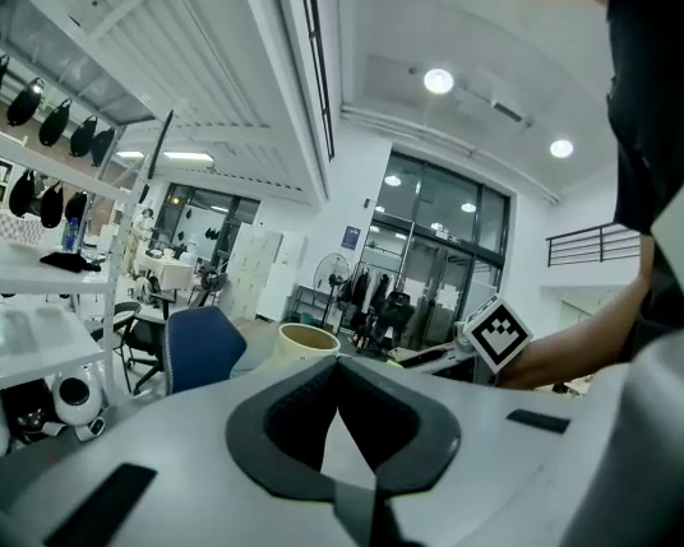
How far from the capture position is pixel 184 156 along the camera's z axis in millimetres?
2284

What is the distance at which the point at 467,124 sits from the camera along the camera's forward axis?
3.23 m

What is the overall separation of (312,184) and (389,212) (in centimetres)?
209.5

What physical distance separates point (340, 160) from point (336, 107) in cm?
115.2

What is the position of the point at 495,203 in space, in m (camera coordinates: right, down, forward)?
(4.156, -1.840, 4.244)

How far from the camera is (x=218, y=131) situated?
6.489 feet

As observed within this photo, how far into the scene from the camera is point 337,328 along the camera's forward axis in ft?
12.38

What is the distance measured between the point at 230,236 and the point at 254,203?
101.5cm

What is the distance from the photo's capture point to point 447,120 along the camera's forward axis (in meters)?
3.37

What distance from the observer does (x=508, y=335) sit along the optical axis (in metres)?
0.18

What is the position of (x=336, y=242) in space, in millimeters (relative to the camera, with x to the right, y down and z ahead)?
(-113, -621, 3858)

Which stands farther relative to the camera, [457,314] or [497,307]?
[457,314]

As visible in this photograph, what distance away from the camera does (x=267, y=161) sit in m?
2.89

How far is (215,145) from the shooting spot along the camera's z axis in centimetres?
253.4

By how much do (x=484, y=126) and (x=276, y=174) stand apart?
4.69 meters

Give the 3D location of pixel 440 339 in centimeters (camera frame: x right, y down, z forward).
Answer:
(224.3, 151.7, 403.5)

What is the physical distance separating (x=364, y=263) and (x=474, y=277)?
2708 mm

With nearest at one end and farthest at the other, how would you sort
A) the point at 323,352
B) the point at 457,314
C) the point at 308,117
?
the point at 323,352 < the point at 308,117 < the point at 457,314

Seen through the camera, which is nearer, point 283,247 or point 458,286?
point 283,247

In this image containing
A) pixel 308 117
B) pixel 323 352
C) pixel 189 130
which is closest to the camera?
pixel 323 352

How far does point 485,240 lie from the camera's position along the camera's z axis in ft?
13.79

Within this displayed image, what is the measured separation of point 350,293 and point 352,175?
8.405 ft

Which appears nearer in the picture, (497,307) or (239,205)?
(497,307)
